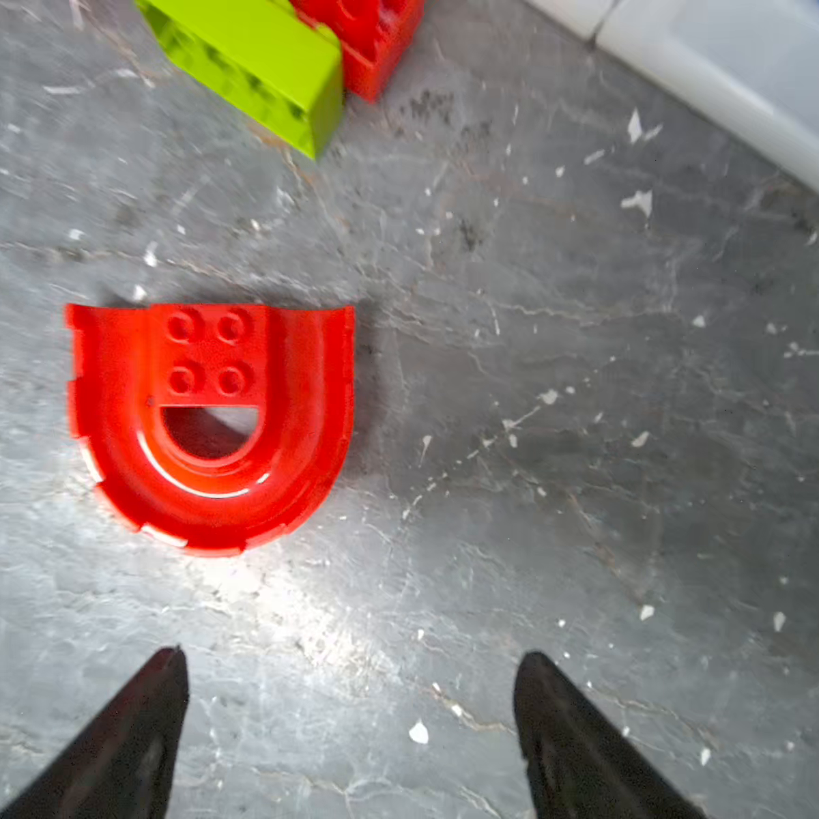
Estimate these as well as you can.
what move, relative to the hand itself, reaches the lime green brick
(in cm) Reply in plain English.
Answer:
Move 3.0 cm to the left, 11.7 cm up and 10.4 cm forward.
